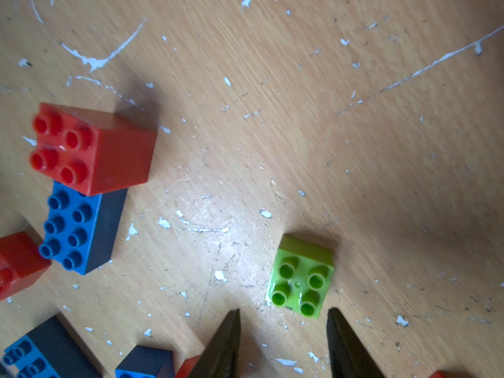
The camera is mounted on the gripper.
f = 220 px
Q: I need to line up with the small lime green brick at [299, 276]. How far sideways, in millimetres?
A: right 11 millimeters
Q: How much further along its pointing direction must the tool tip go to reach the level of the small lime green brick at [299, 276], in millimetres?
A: 25 millimeters
